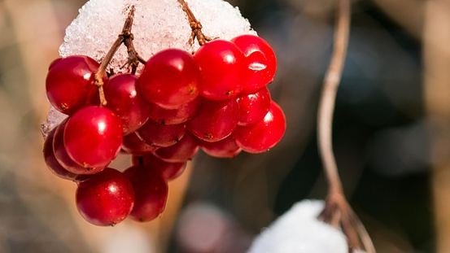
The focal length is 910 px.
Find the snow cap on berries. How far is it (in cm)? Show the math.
Position in the image: (146, 23)
Opposite edges: (62, 44), (238, 8)
Span in pixels = √((238 − 62)² + (44 − 8)²) = 180 px
True span ≈ 2.9 cm
Depth = focal length × true span ÷ span in pixels = 910 × 2.9 ÷ 180 = 14.7 cm
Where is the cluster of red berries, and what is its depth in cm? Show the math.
Position in the image: (158, 121)
Opposite edges: (47, 163), (273, 74)
Span in pixels = √((273 − 47)² + (163 − 74)²) = 243 px
True span ≈ 3.6 cm
Depth = focal length × true span ÷ span in pixels = 910 × 3.6 ÷ 243 = 13.5 cm
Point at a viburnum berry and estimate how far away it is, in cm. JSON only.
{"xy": [93, 137], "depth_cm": 12.4}
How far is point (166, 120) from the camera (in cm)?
13.2
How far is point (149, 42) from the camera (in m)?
0.143
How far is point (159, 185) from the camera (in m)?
0.150
